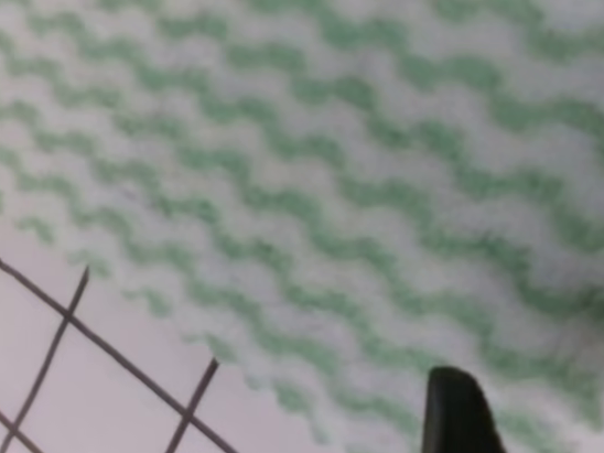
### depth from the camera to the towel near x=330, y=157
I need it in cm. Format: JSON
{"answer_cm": 15.8}

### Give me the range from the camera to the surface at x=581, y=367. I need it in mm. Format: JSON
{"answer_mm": 135}

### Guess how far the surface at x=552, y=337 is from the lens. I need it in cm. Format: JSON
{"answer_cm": 13.7}

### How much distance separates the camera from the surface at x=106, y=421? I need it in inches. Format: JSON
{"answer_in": 7.3}

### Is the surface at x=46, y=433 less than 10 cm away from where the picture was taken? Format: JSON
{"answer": false}

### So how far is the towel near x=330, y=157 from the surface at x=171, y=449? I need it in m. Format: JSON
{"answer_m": 0.087}

